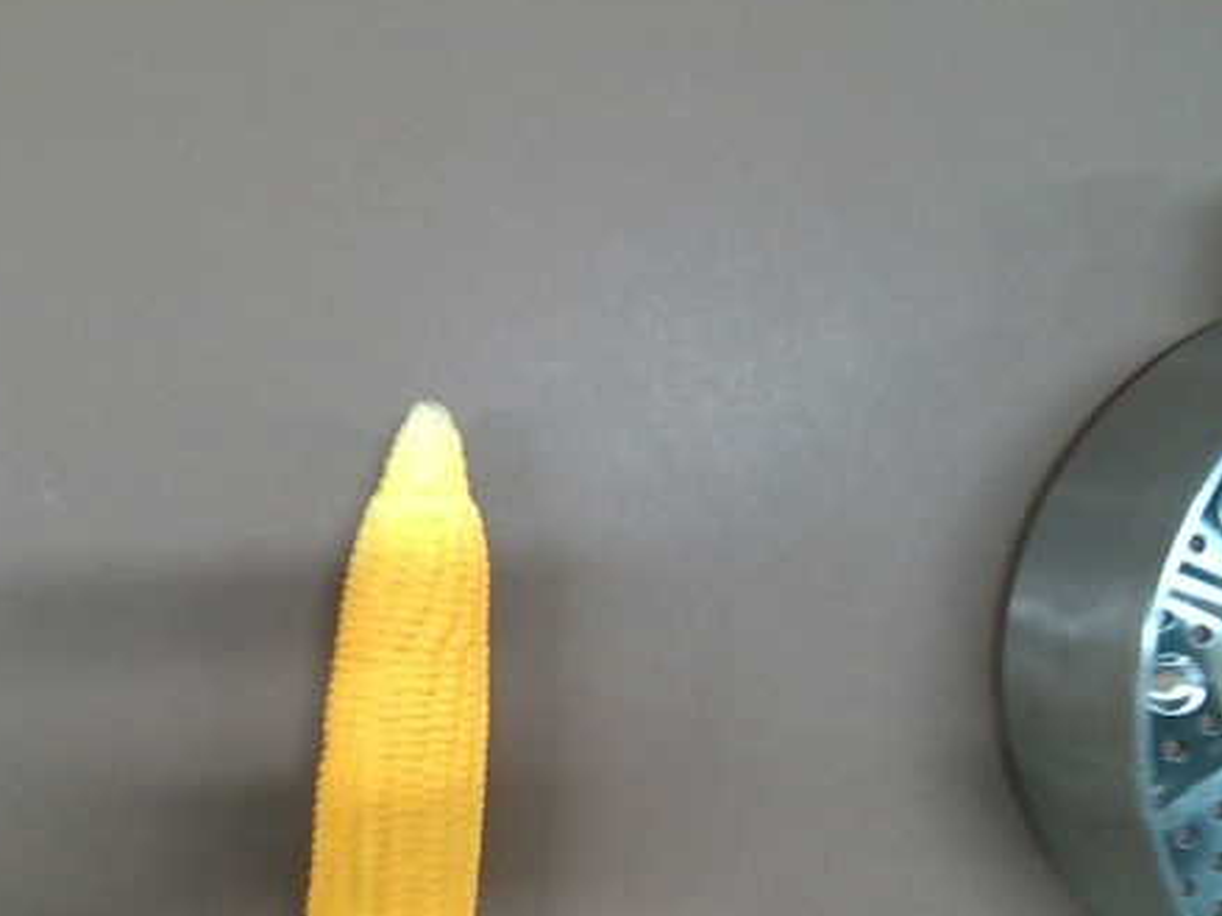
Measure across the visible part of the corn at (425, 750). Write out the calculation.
Physical size: about 4.8 cm
Edge pixels: (320, 742), (487, 755)
Size in the image = sqrt((487 - 320)^2 + (755 - 742)^2) = 168 px
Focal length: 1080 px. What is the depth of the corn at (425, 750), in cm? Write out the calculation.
Depth = focal length * physical size / size in the image = 1080 * 4.8 / 168 = 30.9 cm
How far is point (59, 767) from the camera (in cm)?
34.0
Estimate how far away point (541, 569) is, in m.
0.334
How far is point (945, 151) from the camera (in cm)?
32.1
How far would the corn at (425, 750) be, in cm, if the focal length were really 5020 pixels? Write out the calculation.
Depth = focal length * physical size / size in the image = 5020 * 4.8 / 168 = 143.4 cm
